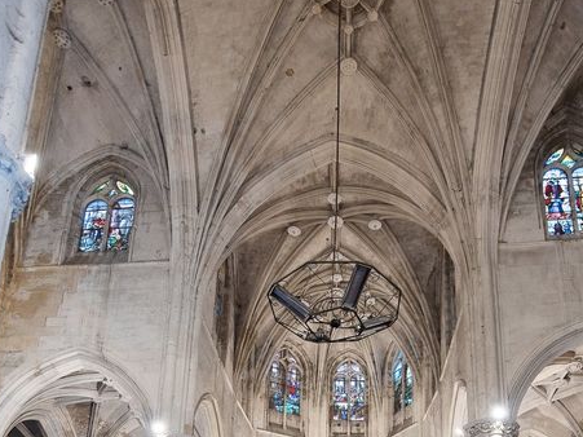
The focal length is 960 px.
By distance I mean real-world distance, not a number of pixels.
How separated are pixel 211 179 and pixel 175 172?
825mm

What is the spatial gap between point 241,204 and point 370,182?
3.85m

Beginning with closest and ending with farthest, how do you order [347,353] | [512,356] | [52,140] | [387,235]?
1. [512,356]
2. [52,140]
3. [387,235]
4. [347,353]

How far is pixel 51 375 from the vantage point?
19.9 m

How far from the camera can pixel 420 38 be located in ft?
66.4

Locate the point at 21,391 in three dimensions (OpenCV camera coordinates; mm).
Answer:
(-5424, 3465, 19707)

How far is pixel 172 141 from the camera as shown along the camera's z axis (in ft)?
68.2

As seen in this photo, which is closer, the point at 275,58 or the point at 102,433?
the point at 275,58

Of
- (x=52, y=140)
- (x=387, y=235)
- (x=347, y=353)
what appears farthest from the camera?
(x=347, y=353)

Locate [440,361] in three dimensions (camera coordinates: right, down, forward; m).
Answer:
(4.17, 4.00, 26.88)

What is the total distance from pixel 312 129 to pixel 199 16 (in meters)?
3.96

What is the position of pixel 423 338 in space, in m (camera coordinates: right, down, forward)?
(3.85, 3.49, 27.99)

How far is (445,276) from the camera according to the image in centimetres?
2660

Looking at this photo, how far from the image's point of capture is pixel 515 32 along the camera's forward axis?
19119mm

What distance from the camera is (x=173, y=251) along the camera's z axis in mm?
20588

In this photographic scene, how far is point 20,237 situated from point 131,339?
3.61m

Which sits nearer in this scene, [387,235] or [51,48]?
[51,48]

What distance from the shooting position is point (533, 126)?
20066mm

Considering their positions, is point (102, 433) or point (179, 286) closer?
point (179, 286)

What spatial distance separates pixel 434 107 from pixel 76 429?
42.7 feet

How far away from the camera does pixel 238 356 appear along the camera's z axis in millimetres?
27187

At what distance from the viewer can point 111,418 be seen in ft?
85.6

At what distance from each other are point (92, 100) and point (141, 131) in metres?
1.39
